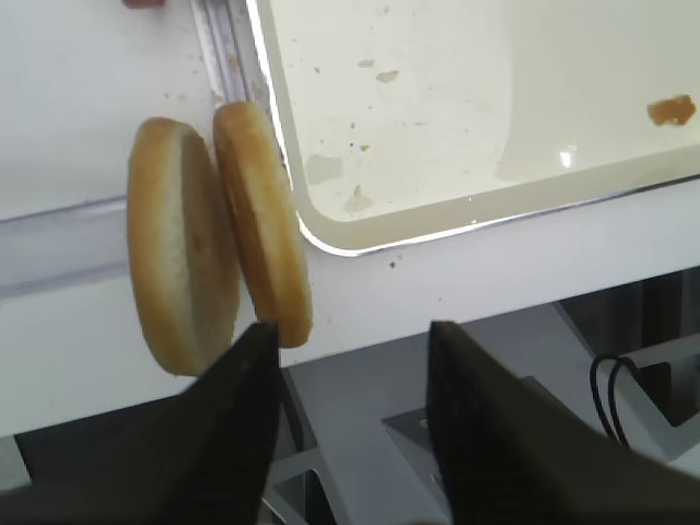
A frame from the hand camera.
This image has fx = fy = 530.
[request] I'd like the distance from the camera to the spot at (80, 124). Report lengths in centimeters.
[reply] Approx. 23 centimeters
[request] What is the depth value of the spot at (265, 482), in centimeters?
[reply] Approx. 10 centimeters
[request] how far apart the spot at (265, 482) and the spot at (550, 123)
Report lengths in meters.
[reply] Approx. 0.23 meters
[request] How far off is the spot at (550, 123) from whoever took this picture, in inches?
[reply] Approx. 11 inches
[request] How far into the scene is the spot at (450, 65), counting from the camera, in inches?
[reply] Approx. 10 inches
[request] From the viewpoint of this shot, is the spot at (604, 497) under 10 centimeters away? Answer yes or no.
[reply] Yes
